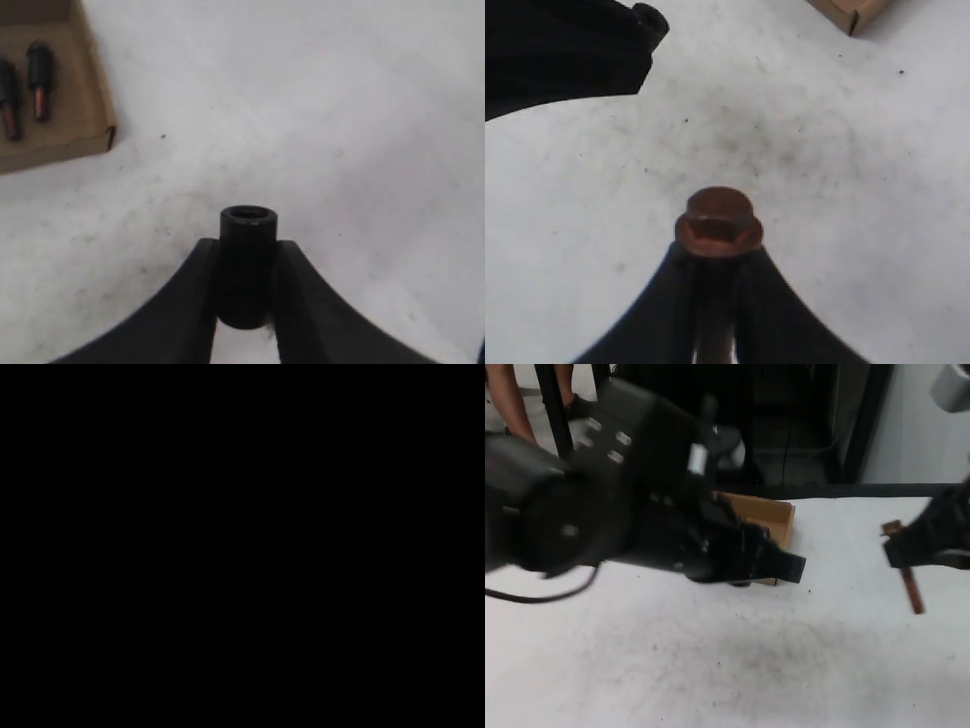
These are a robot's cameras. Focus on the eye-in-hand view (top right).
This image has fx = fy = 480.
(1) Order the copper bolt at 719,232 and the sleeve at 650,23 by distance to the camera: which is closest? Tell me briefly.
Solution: Closer: the copper bolt
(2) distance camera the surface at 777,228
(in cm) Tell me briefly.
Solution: Roughly 38.9 cm.
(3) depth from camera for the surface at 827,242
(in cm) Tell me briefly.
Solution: Approximately 38.1 cm.
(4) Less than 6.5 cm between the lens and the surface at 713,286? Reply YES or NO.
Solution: NO.
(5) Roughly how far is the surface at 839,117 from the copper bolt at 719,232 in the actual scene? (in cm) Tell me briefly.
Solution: That's roughly 31.1 cm.
